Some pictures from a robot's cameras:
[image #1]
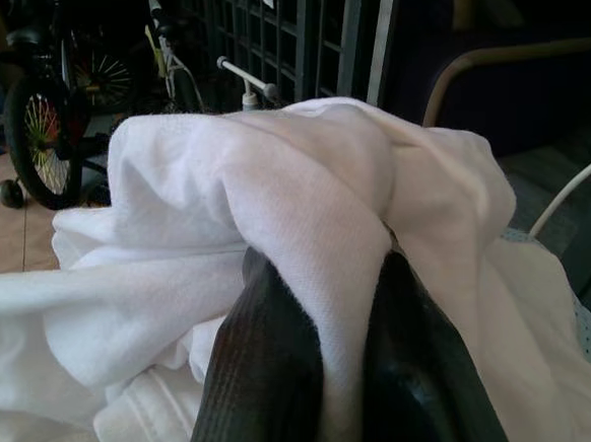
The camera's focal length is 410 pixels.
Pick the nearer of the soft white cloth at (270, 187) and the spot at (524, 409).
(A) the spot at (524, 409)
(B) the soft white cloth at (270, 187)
(B)
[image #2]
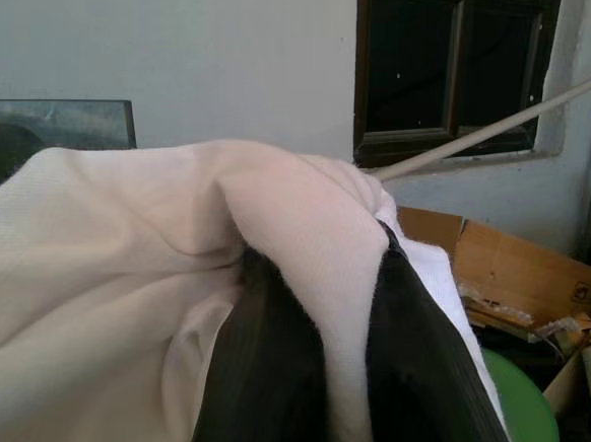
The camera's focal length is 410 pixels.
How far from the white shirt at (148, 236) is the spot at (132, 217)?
0.6 cm
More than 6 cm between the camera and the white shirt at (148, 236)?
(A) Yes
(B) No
(A)
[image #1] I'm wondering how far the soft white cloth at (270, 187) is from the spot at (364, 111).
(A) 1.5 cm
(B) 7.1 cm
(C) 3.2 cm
(B)
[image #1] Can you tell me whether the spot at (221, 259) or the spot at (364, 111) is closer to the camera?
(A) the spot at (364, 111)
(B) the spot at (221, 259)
(B)
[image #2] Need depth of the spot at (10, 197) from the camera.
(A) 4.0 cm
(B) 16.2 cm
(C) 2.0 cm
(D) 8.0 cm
(D)
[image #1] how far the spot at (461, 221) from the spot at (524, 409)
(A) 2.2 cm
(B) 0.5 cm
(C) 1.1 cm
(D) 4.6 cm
(D)
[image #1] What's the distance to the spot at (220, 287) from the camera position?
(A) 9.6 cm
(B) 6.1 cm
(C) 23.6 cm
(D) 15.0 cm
(A)
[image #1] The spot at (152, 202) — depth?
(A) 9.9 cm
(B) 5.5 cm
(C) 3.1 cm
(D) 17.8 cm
(A)
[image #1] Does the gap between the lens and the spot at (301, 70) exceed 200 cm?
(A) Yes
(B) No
(B)
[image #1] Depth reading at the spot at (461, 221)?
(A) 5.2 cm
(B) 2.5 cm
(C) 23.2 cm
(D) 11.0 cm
(D)
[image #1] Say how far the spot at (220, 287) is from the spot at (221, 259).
0.7 cm
